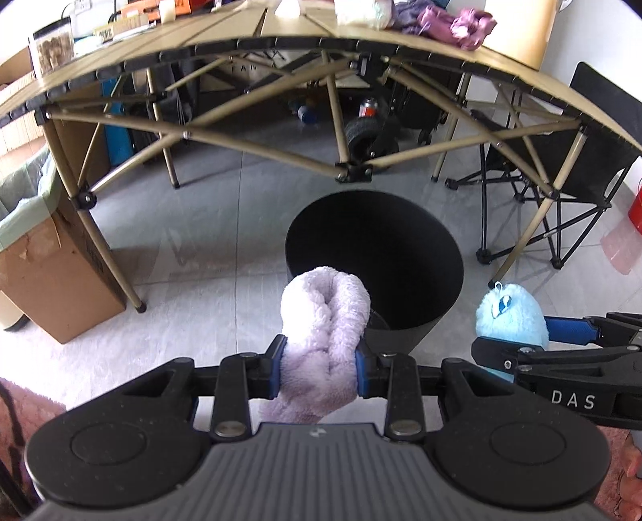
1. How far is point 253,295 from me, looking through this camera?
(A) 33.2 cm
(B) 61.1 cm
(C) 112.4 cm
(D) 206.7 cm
B
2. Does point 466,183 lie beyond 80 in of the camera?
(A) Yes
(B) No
B
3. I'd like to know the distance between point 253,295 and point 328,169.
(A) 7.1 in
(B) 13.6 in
B
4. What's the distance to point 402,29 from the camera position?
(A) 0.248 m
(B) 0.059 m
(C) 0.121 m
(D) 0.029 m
A
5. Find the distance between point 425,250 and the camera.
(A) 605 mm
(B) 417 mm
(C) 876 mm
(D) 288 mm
B
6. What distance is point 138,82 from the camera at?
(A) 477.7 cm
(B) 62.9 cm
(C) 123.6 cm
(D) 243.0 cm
B
